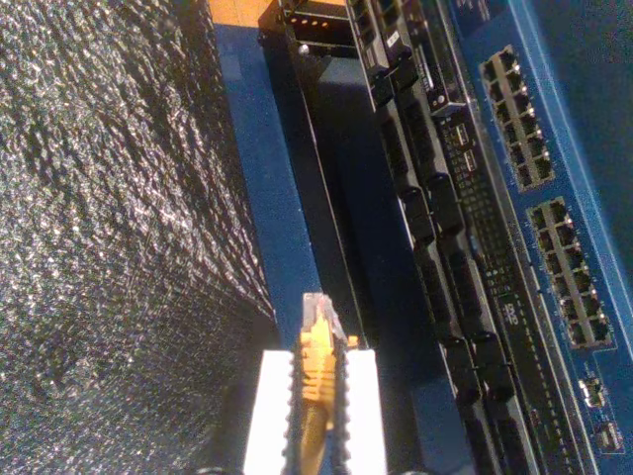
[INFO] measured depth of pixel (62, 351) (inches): 15
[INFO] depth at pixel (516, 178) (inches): 15
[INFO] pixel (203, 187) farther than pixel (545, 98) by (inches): 4
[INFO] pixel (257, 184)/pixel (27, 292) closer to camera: pixel (27, 292)
